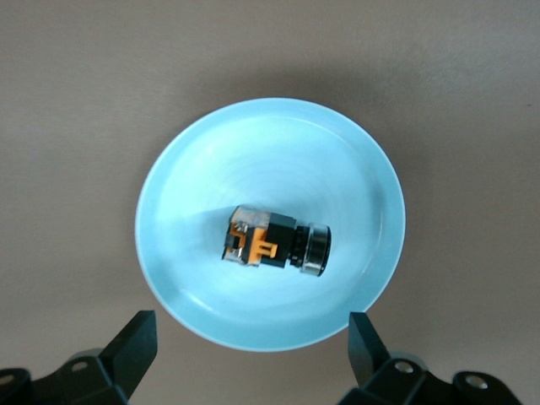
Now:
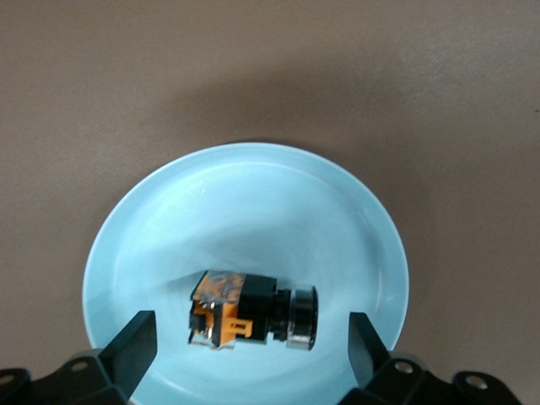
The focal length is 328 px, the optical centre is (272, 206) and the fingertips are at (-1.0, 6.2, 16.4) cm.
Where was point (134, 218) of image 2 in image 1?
[182, 155]
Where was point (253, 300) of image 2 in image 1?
[279, 229]
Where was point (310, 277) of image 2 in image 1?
[323, 221]
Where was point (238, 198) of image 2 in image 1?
[270, 147]
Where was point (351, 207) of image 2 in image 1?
[364, 166]
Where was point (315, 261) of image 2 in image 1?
[329, 209]
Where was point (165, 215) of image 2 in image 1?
[207, 157]
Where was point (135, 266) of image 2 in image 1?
[180, 195]
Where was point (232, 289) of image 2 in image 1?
[261, 220]
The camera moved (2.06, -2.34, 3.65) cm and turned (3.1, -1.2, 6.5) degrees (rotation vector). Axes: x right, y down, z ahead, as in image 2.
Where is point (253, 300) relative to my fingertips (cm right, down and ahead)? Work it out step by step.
In image 1: (279, 229)
Lens distortion: small
Without the rotation = (279, 229) rotated by (-3.1, 1.2, -6.5) degrees = (290, 246)
Parallax in y = 246 − 300 = -54 px
Pixels from centre = 246 − 206 = 40 px
Depth = (focal length × move down − pixels from centre × move ahead) ÷ parallax = (328 × (-2.34) − 40 × 3.65) ÷ (-54) = (-767.52 − 146) ÷ (-54) = -913.52 ÷ (-54) = 16.9 cm
Right of the camera = (x − centre x) × depth ÷ focal length = (253 − 272) × 16.9 ÷ 328 = -1.0 cm
Down from the camera = (y − centre y) × depth ÷ focal length = (300 − 206) × 16.9 ÷ 328 = 4.8 cm
Offset = (right, down, depth) − fingertips = (-1.0, 4.8, 16.9) − (-1.0, 6.2, 16.4) = (0.0, -1.4, 0.5) cm
Would the fingertips close on that exact spot? maybe
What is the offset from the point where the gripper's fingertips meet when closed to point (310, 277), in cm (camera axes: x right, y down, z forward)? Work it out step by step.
In image 1: (323, 221)
Lens distortion: small
Without the rotation = (323, 221) rotated by (-3.1, 1.2, -6.5) degrees = (333, 233)
Parallax in y = 233 − 277 = -44 px
Pixels from centre = 233 − 206 = 27 px
Depth = (focal length × move down − pixels from centre × move ahead) ÷ parallax = (328 × (-2.34) − 27 × 3.65) ÷ (-44) = (-767.52 − 98.55) ÷ (-44) = -866.07 ÷ (-44) = 19.7 cm
Right of the camera = (x − centre x) × depth ÷ focal length = (310 − 272) × 19.7 ÷ 328 = 2.3 cm
Down from the camera = (y − centre y) × depth ÷ focal length = (277 − 206) × 19.7 ÷ 328 = 4.3 cm
Offset = (right, down, depth) − fingertips = (2.3, 4.3, 19.7) − (-1.0, 6.2, 16.4) = (3.3, -1.9, 3.3) cm
Would the fingertips close on that exact spot? no
